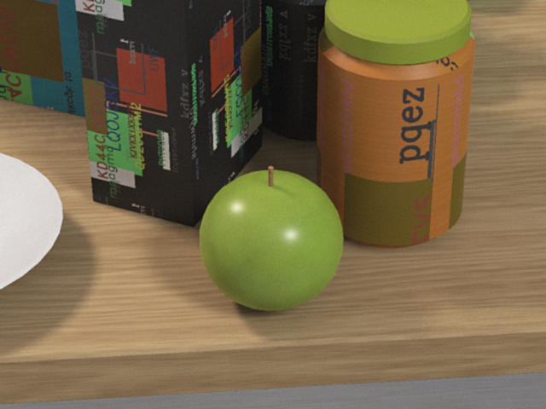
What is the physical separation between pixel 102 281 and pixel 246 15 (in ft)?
0.526

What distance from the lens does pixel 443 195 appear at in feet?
2.536

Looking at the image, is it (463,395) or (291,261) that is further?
(463,395)

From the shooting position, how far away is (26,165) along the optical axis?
0.813m

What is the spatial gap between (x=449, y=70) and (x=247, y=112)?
0.474 feet

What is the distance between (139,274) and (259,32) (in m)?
0.152

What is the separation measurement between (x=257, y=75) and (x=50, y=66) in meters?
0.130

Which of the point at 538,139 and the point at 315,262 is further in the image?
the point at 538,139

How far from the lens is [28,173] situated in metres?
0.808

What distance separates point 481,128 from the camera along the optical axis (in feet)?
2.901

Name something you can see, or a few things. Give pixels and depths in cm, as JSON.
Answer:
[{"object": "jar", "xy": [394, 116], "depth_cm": 73.6}]

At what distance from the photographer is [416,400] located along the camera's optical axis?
161.6cm

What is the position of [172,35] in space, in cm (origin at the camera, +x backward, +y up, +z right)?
(-74.1, 8.2, -4.9)

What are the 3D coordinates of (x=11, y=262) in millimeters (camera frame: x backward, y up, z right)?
(-764, -29, -131)

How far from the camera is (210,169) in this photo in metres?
0.805

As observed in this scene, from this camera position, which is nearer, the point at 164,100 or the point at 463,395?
the point at 164,100

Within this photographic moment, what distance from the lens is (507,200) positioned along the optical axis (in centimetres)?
82.3

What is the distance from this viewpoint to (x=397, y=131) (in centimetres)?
74.1
